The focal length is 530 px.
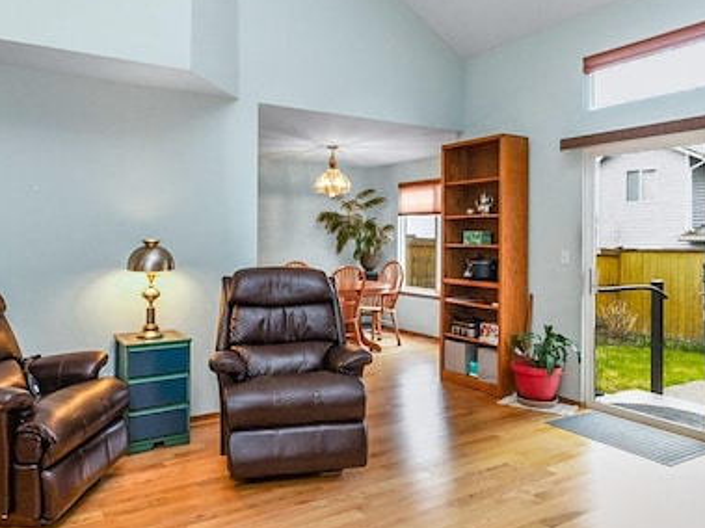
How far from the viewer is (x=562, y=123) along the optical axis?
434 centimetres

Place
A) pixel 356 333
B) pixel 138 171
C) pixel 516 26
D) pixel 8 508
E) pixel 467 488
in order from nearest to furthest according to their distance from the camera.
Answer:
pixel 8 508
pixel 467 488
pixel 138 171
pixel 516 26
pixel 356 333

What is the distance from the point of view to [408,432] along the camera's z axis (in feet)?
12.1

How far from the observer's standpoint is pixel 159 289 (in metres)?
3.71

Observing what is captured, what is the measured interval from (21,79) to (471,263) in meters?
3.80

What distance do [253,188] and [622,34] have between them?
292 centimetres

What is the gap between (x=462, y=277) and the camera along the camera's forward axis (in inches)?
200

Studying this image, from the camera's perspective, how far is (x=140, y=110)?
3.56m

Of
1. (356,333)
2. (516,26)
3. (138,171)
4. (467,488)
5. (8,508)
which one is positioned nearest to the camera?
(8,508)

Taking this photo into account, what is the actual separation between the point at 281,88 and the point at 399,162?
3.44 meters

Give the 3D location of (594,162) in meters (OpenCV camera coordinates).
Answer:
(1.86, -0.80, 4.21)

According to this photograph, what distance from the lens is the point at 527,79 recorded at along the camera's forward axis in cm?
457

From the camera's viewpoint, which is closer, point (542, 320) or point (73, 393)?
point (73, 393)

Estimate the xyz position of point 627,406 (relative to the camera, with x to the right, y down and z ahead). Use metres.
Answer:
(2.00, 1.03, 4.08)

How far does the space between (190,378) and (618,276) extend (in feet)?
10.6

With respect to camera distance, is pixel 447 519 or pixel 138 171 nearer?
pixel 447 519

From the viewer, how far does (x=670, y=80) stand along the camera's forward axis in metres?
3.71

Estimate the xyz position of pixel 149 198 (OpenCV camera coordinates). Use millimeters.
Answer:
(-1427, -468, 3644)

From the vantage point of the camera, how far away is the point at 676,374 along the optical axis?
3907 millimetres

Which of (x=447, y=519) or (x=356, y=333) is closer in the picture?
(x=447, y=519)

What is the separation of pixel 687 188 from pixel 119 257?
3.86 metres

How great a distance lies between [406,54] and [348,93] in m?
0.77

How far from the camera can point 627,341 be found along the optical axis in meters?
4.16
